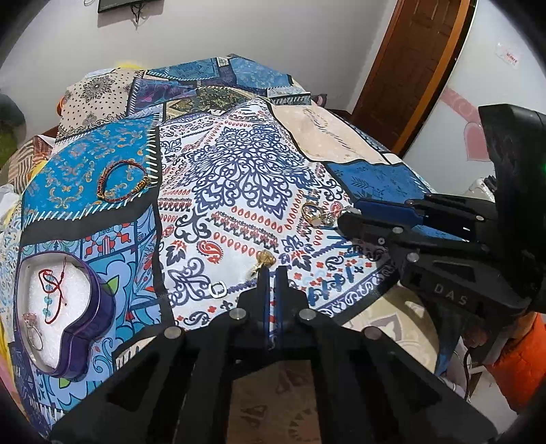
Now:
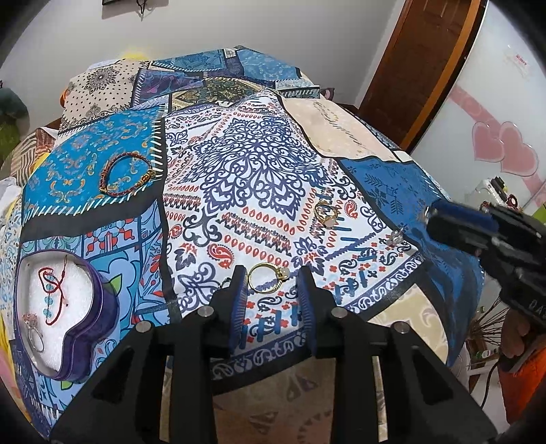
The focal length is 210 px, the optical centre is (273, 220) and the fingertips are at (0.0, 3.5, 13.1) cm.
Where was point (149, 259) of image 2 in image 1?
[143, 258]
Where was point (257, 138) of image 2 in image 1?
[246, 144]
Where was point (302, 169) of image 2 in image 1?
[289, 172]
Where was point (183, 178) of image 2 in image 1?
[176, 183]
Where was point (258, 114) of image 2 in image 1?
[248, 123]
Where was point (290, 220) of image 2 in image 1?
[277, 218]
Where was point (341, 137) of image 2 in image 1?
[329, 142]
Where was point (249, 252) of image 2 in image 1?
[238, 249]
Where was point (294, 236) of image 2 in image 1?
[281, 234]
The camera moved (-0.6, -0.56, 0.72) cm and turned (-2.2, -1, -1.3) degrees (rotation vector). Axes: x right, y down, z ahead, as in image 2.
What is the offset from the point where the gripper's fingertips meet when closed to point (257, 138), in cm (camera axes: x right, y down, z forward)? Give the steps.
In image 1: (246, 144)
Lens distortion: small
With the camera's turn undone = (246, 144) rotated by (2.2, 1, 1.3) degrees = (251, 134)
Disparity in x = 251 − 257 = -6 px, too small to triangulate
Depth by eye ≈ 18.4 cm
Right of the camera ≈ -1.5 cm
Down from the camera ≈ -7.6 cm
Offset = (right, down, depth) − fingertips = (-1.5, -7.6, 18.4) − (0.0, 3.5, 13.1) = (-1.5, -11.1, 5.3) cm
Between the fingers? no
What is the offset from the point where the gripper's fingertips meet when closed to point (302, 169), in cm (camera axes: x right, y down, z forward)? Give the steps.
In image 1: (289, 172)
Lens distortion: small
With the camera's turn undone = (289, 172) rotated by (2.2, 1, 1.3) degrees = (294, 164)
Disparity in x = 294 − 302 = -8 px, too small to triangulate
Depth by eye ≈ 17.9 cm
Right of the camera ≈ 2.5 cm
Down from the camera ≈ -4.5 cm
Offset = (right, down, depth) − fingertips = (2.5, -4.5, 17.9) − (0.0, 3.5, 13.1) = (2.5, -8.0, 4.8) cm
Between the fingers? no
